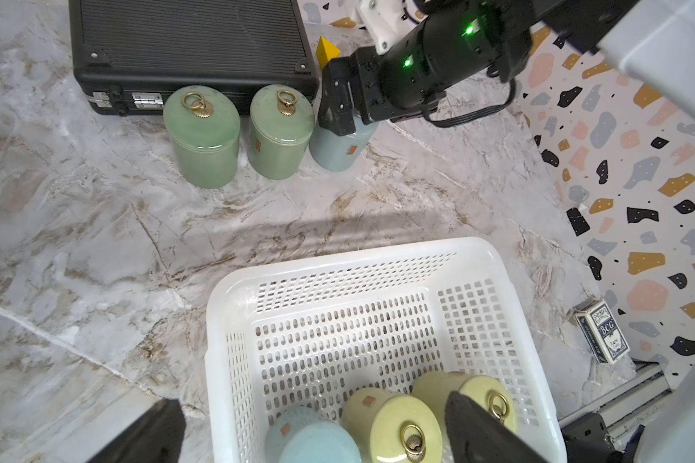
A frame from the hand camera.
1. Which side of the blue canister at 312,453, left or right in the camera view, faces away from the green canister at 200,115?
Right.
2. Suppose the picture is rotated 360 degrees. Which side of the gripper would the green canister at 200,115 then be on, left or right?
Left.
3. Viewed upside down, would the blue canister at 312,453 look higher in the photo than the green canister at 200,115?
Yes.
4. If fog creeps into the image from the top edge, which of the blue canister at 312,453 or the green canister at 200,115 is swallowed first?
The green canister.
